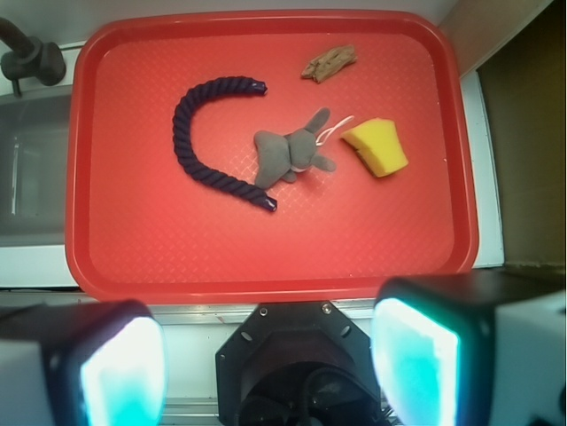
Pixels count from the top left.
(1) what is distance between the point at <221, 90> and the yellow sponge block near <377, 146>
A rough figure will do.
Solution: roughly 17cm
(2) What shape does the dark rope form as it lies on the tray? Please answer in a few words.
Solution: A C-shaped curve
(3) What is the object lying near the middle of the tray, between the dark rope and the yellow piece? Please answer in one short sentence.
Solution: It is a grey plush toy with long ears.
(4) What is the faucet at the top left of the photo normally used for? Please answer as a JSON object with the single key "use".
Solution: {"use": "dispensing water into a sink"}
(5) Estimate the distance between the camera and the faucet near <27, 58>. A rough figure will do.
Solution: 28cm from the camera.
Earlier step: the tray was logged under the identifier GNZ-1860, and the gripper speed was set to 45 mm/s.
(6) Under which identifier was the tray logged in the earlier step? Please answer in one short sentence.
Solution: The tray was logged under the identifier GNZ-1860.
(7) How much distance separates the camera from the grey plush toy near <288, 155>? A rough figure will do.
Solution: It's roughly 27cm from the lens.
